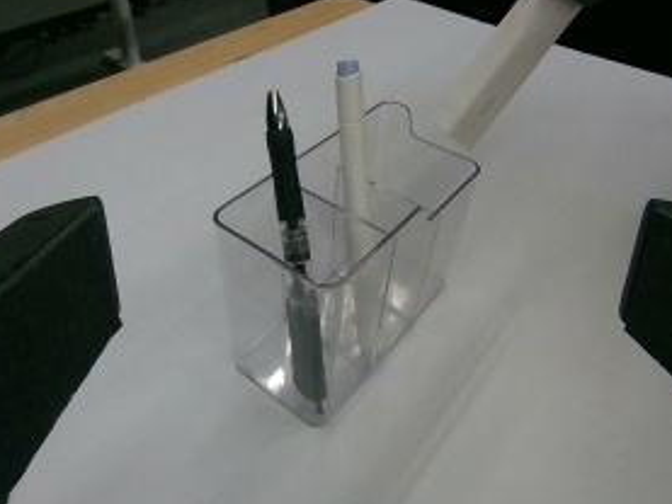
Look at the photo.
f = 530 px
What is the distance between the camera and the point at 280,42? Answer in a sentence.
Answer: The point at 280,42 sits 0.605 m from the camera.
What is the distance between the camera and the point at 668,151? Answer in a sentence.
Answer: The point at 668,151 sits 0.439 m from the camera.
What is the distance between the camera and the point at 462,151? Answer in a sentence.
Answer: The point at 462,151 sits 0.429 m from the camera.
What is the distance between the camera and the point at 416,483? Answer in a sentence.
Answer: The point at 416,483 sits 0.237 m from the camera.
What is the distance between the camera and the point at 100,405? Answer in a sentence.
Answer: The point at 100,405 sits 0.255 m from the camera.
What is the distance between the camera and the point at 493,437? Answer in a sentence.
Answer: The point at 493,437 sits 0.254 m from the camera.
